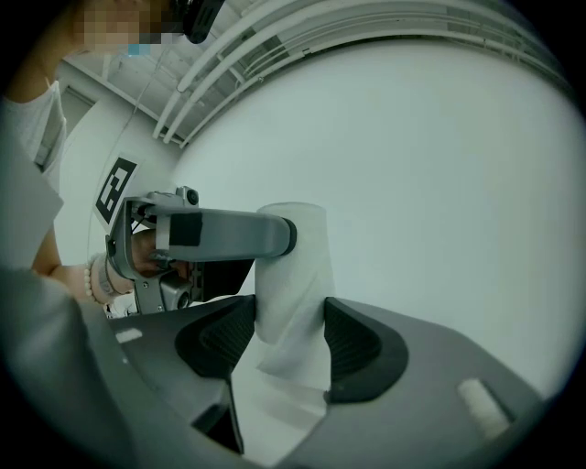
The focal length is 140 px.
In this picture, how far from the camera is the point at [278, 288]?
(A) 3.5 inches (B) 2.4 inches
A

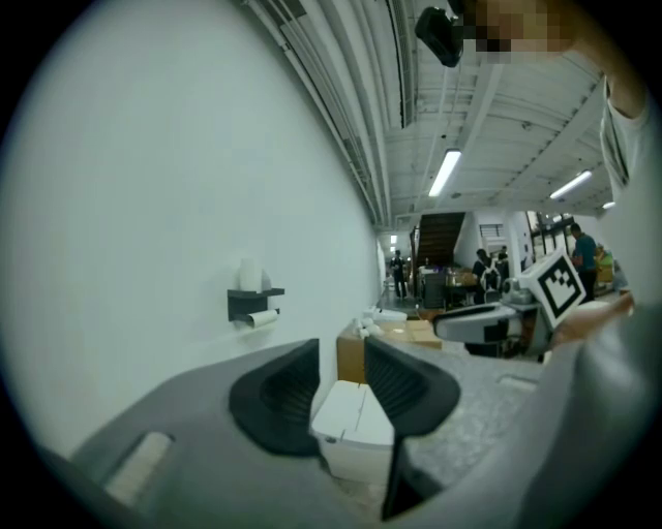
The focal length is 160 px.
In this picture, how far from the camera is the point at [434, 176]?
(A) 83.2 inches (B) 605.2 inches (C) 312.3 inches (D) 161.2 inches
A

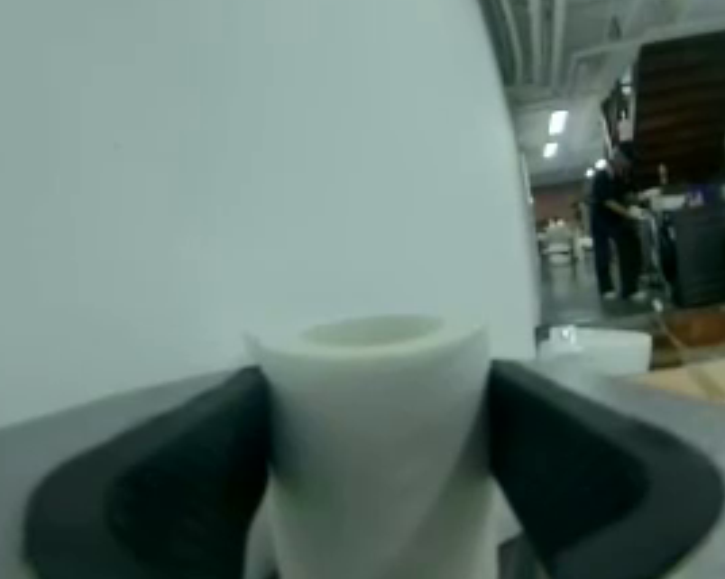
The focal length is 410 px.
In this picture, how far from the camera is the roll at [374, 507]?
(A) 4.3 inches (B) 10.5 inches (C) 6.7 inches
A

